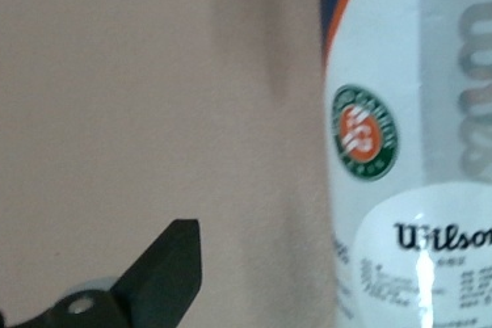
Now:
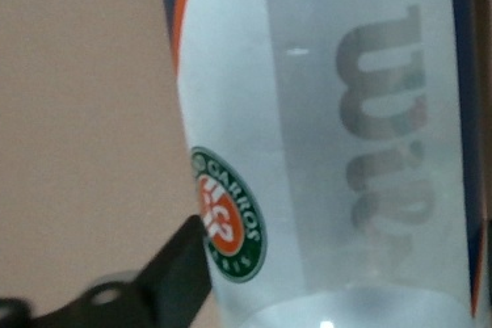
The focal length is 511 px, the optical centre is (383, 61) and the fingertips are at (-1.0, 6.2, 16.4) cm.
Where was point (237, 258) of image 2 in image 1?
[372, 162]
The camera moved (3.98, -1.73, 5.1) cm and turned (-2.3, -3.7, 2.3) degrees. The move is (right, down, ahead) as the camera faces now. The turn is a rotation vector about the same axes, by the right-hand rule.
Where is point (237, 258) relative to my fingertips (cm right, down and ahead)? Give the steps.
Same point in image 1: (372, 162)
Lens distortion: small
Corrected for the turn = (372, 162) rotated by (2.3, 3.7, -2.3) degrees = (409, 141)
Disparity in x = 409 − 237 = 172 px
Pixels from centre = 409 − 383 = 26 px
Depth = (focal length × move right − pixels from centre × move ahead) ÷ disparity = (511 × 3.98 − 26 × 5.1) ÷ 172 = (2033.78 − 132.6) ÷ 172 = 1901.18 ÷ 172 = 11.1 cm
Right of the camera = (x − centre x) × depth ÷ focal length = (237 − 383) × 11.1 ÷ 511 = -3.2 cm
Down from the camera = (y − centre y) × depth ÷ focal length = (258 − 61) × 11.1 ÷ 511 = 4.3 cm
Offset = (right, down, depth) − fingertips = (-3.2, 4.3, 11.1) − (-1.0, 6.2, 16.4) = (-2.2, -1.9, -5.3) cm
Would closing now pinch that exact spot? no
